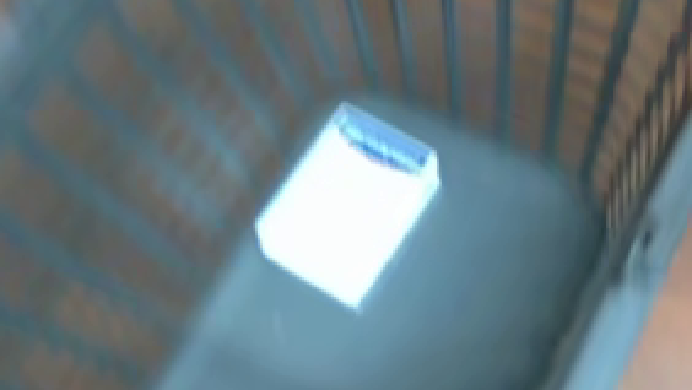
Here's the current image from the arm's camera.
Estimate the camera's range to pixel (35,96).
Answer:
0.385 metres.
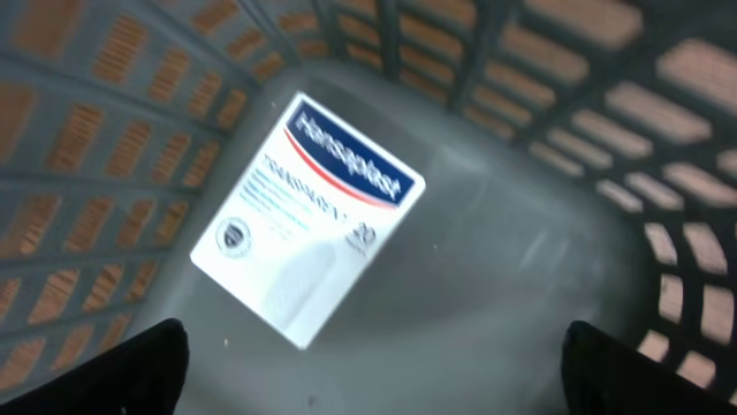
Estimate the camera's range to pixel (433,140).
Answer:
0.203 metres.
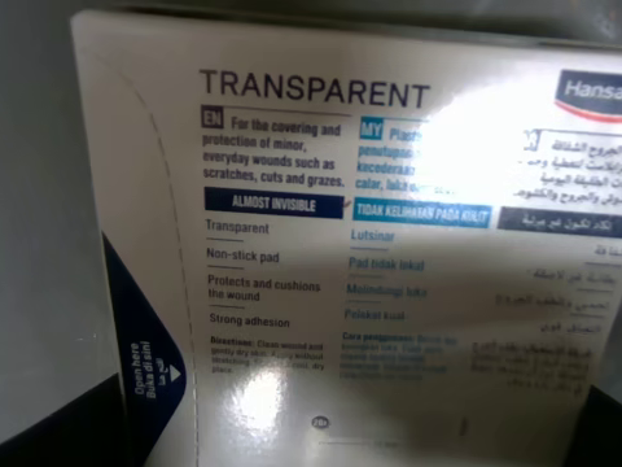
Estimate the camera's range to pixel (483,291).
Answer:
0.062 metres.
